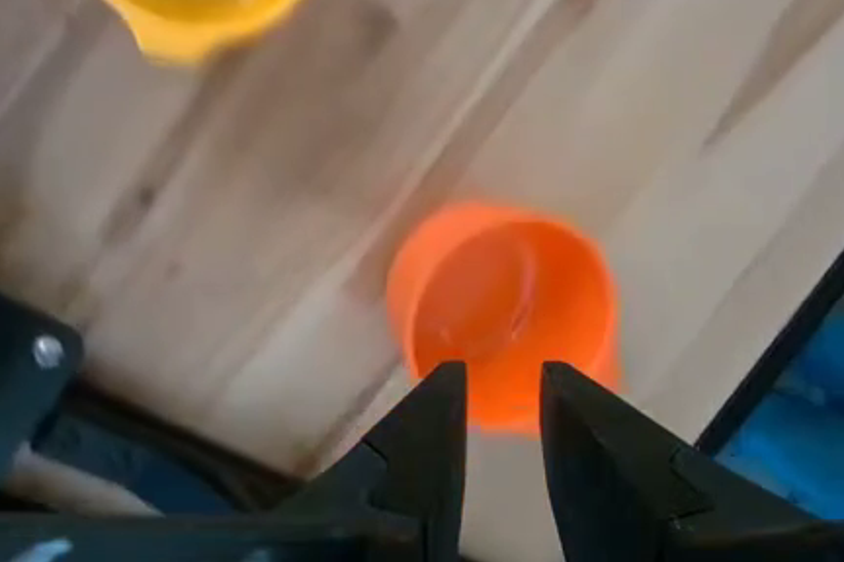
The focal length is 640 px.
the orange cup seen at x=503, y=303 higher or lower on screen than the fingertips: higher
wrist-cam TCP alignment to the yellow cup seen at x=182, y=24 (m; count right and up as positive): -0.09, +0.06
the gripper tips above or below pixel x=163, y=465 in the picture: above
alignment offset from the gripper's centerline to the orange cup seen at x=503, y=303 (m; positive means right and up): +0.01, -0.05
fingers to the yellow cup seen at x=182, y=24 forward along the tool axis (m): 0.10
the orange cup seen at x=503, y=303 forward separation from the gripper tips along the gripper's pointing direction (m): 0.17
